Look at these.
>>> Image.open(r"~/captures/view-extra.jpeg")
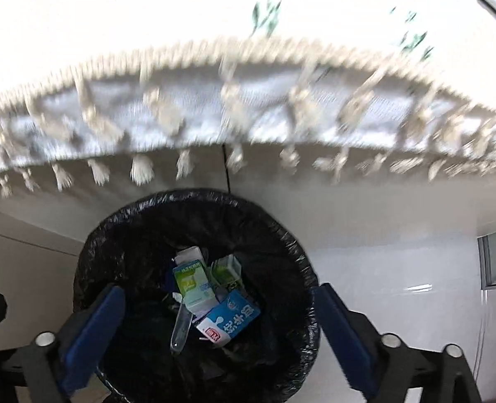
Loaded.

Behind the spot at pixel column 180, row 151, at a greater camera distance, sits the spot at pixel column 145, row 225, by 152 millimetres.
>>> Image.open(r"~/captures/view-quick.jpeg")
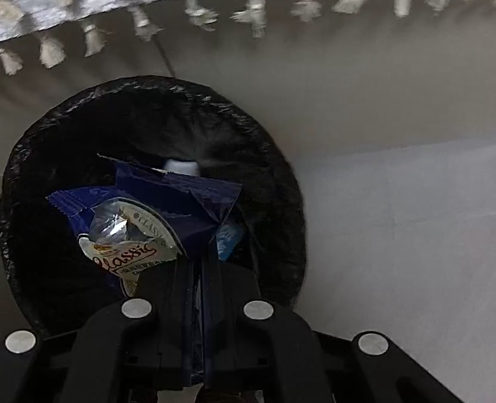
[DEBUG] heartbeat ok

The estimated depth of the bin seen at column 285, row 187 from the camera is 298 millimetres.
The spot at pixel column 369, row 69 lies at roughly 340 millimetres from the camera.
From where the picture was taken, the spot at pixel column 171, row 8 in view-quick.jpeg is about 165 millimetres away.
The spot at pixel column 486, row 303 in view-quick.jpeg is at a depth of 910 millimetres.
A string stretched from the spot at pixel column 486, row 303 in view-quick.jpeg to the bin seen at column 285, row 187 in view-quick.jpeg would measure 988 millimetres.
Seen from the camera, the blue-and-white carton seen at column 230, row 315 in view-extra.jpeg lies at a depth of 428 millimetres.
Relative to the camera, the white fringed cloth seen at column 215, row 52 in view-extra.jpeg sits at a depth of 79 millimetres.
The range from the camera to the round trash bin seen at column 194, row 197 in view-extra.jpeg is 269 millimetres.
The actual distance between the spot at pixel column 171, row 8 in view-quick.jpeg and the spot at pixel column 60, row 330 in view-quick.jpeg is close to 306 millimetres.
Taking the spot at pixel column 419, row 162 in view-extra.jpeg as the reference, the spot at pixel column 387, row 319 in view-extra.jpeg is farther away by 566 millimetres.
